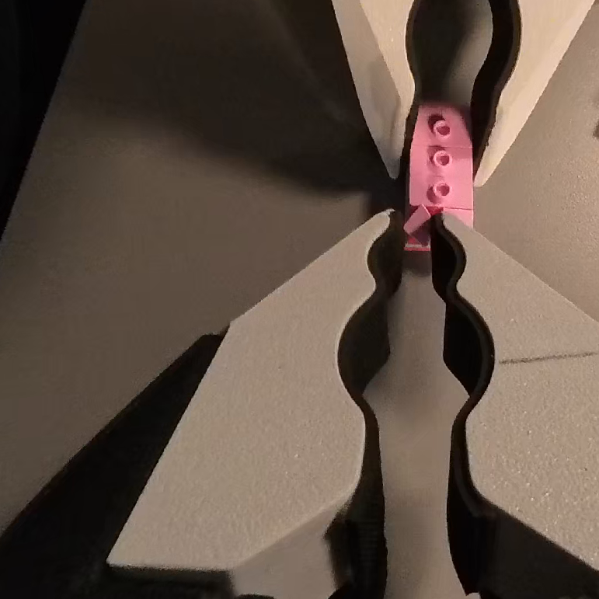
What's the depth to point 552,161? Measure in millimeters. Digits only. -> 164
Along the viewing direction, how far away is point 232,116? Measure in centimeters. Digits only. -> 17.1
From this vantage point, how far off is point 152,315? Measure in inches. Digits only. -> 6.4
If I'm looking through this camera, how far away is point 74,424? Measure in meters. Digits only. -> 0.159
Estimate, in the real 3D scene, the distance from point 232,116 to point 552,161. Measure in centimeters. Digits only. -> 8.8
